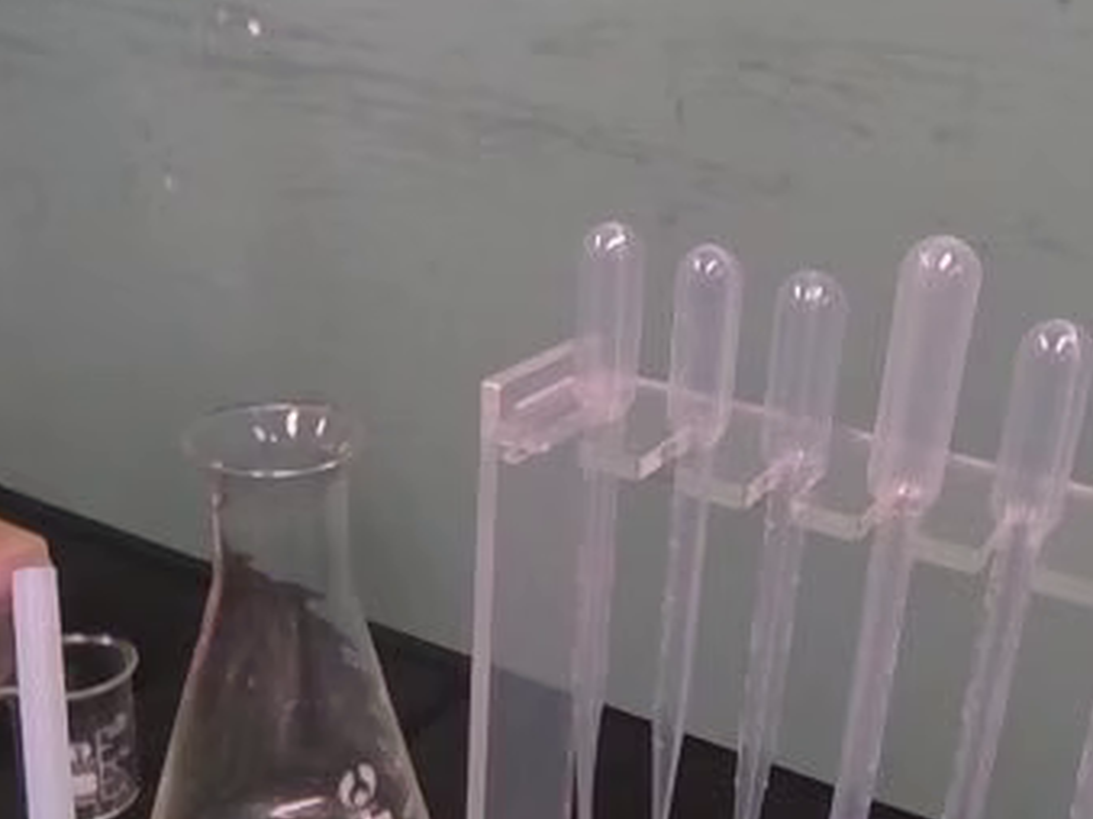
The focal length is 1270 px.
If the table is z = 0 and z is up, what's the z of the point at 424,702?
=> It's 0 mm up.
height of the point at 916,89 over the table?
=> Its height is 206 mm.
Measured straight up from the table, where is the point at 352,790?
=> It's 56 mm up.
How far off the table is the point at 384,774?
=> It's 55 mm up.
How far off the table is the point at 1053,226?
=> It's 150 mm up.
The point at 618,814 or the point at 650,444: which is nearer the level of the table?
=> It's the point at 618,814.
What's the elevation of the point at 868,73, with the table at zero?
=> Its height is 210 mm.
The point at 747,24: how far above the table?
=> Its height is 226 mm.
